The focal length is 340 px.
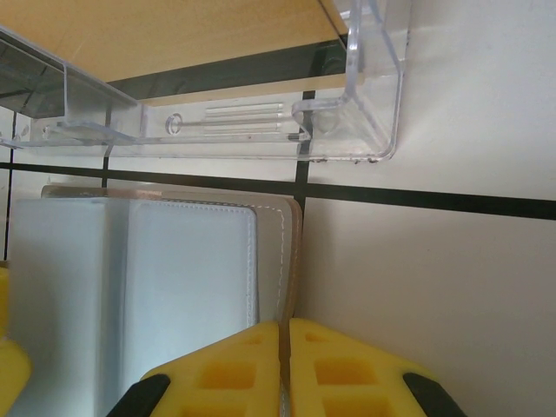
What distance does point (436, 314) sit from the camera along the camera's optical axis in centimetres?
7.9

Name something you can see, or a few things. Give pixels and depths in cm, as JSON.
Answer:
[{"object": "card holder", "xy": [291, 261], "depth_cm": 9.6}]

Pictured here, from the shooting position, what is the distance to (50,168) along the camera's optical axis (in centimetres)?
17.8

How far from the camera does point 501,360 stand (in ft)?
0.237

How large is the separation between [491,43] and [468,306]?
58mm

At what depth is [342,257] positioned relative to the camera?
0.301 feet

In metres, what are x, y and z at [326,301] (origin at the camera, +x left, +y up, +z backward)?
(-0.013, -0.024, -0.094)

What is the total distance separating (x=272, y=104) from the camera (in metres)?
0.104

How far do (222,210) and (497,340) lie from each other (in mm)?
73

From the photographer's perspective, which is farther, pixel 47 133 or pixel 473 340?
pixel 47 133

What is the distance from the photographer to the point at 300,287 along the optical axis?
0.098 m

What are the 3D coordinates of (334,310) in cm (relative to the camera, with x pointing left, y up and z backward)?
(-1.5, -2.7, -9.3)

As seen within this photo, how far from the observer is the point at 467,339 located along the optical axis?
7.6 centimetres

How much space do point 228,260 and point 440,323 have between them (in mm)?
56

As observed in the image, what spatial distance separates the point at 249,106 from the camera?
109 millimetres

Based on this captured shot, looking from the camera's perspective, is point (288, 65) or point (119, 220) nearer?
point (288, 65)

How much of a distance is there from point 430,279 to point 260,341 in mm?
42

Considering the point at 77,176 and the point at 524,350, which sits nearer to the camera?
the point at 524,350
